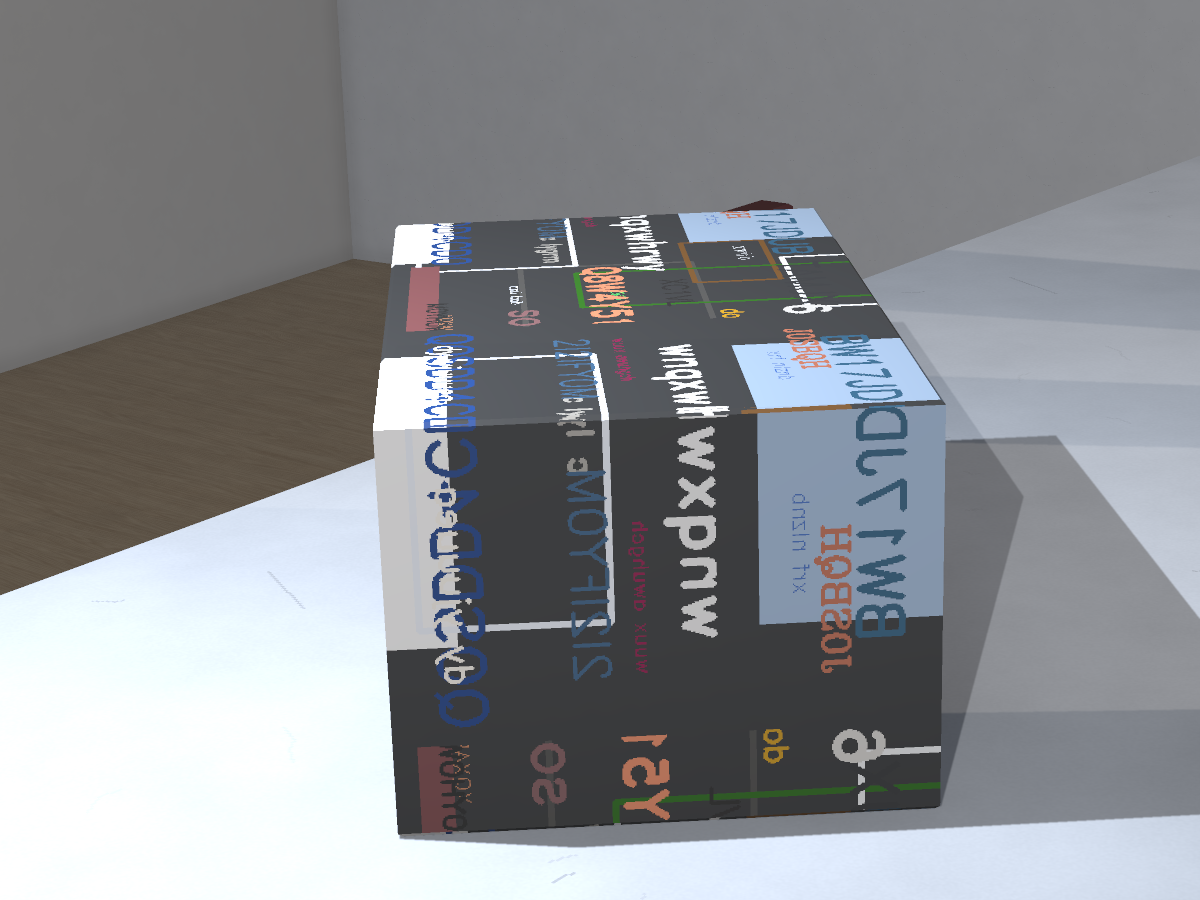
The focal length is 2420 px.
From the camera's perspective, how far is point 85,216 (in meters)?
4.141

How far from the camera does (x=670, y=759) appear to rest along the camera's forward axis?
1.353ft

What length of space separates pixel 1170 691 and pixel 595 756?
0.122m

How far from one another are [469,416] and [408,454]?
0.012m

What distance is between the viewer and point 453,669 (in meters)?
0.405

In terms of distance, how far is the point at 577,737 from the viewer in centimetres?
41.0

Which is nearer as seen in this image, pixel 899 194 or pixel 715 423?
pixel 715 423

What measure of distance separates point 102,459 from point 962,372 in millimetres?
3012

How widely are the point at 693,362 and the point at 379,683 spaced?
0.103 m

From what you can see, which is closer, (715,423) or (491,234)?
(715,423)

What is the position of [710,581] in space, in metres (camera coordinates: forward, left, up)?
(0.403, -0.018, -0.022)

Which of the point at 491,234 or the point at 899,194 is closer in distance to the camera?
the point at 491,234

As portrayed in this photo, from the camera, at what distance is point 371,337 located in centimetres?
418.1

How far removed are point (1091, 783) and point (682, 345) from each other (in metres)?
0.106

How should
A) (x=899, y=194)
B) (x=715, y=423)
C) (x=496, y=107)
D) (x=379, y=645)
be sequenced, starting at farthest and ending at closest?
(x=496, y=107)
(x=899, y=194)
(x=379, y=645)
(x=715, y=423)

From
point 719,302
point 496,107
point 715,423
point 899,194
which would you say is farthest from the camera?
point 496,107

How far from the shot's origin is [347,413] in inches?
147.76

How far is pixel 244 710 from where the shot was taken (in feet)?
1.534

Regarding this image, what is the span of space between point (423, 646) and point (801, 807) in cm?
7.2

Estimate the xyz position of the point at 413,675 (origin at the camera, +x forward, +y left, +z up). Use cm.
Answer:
(40.5, 3.1, -3.8)

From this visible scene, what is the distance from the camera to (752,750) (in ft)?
1.354

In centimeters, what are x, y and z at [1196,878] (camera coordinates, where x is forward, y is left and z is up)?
(39.2, -9.7, -7.0)

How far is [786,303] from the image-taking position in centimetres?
45.8
